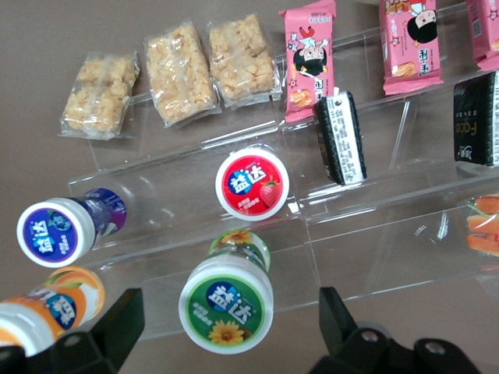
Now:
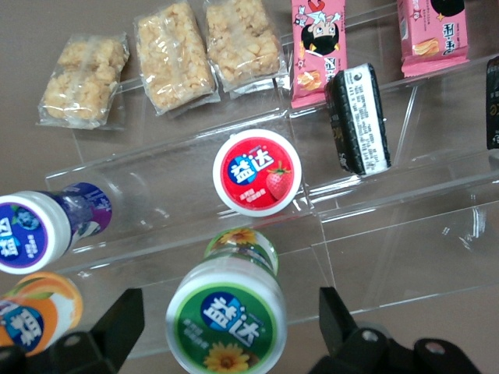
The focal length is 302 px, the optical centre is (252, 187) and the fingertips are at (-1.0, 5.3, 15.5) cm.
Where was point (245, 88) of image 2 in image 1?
[244, 102]
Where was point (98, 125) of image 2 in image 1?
[113, 136]
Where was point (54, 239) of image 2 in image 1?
[83, 238]
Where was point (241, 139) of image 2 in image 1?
[239, 156]
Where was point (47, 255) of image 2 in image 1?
[77, 252]
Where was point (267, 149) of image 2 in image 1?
[261, 166]
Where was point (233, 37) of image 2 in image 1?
[233, 58]
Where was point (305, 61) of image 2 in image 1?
[297, 81]
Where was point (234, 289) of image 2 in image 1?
[232, 280]
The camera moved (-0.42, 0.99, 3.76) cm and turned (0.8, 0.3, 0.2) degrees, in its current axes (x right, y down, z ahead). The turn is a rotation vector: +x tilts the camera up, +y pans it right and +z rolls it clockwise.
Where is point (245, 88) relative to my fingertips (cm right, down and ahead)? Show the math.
Match in image 1: (244, 102)
Lens distortion: small
Without the rotation = (244, 102) rotated by (-0.8, -0.3, -0.2) degrees = (242, 107)
Shift in y = 107 - 88 = 19 px
Pixels from centre = 107 - 187 = -80 px
Depth = (focal length × move down - pixels from centre × move ahead) / shift = (302 × 0.99 - (-80) × 3.76) / 19 = (298.98 - (-300.8)) / 19 = 599.78 / 19 = 31.6 cm
Right of the camera = (x - centre x) × depth / focal length = (245 - 252) × 31.6 / 302 = -0.7 cm
Down from the camera = (y - centre y) × depth / focal length = (88 - 187) × 31.6 / 302 = -10.4 cm
From the fingertips = (right, down, depth) - fingertips = (-0.7, -10.4, 31.6) - (-1.0, 5.3, 15.5) = (0.3, -15.7, 16.1) cm
Between the fingers? no
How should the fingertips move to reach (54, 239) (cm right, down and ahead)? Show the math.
Match in image 1: (83, 238)
Lens distortion: small
Without the rotation = (83, 238) rotated by (-0.8, -0.3, -0.2) degrees = (81, 243)
Shift in x = 81 - 54 = 27 px
Pixels from centre = 81 - 252 = -171 px
Depth = (focal length × move right - pixels from centre × move ahead) / shift = (302 × (-0.42) - (-171) × 3.76) / 27 = (-126.84 - (-642.96)) / 27 = 516.12 / 27 = 19.1 cm
Right of the camera ≈ -12.7 cm
Down from the camera ≈ 3.4 cm
From the fingertips = (right, down, depth) - fingertips = (-12.7, 3.4, 19.1) - (-1.0, 5.3, 15.5) = (-11.7, -1.9, 3.6) cm
Between the fingers? no
